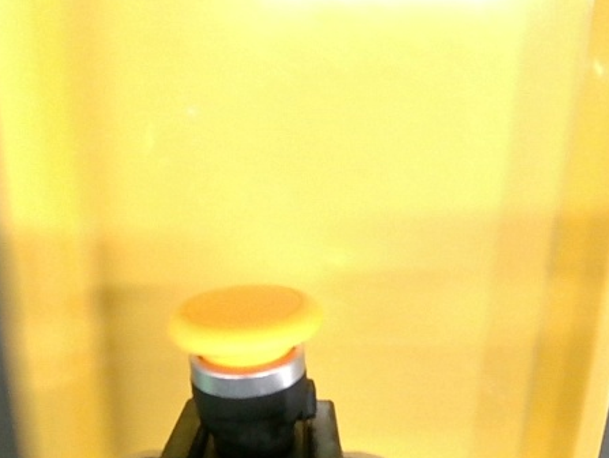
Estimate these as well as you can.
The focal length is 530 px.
(1) Please report the distance between the lens and the surface at [548, 280].
Solution: Approx. 0.271 metres.
(2) From where this photo was taken, how far away is the yellow-capped push-button at pixel [248, 333]?
Solution: Approx. 0.123 metres.
(3) Does the surface at [266, 337] sit beyond the 0.3 metres mark from the camera?
Solution: No.
(4) The surface at [482, 142]: more than 0.2 metres from the lens or not?
Solution: Yes.
(5) What's the range from the camera to the surface at [470, 116]?
Solution: Approx. 0.244 metres.
(6) Find the depth of the surface at [390, 350].
Solution: Approx. 0.263 metres.
(7) What's the distance from my viewpoint to the surface at [604, 86]?
Solution: Approx. 0.245 metres.
(8) I'd like to know the distance between the surface at [266, 337] and the yellow-capped push-button at pixel [248, 333].
Solution: Approx. 0.004 metres.
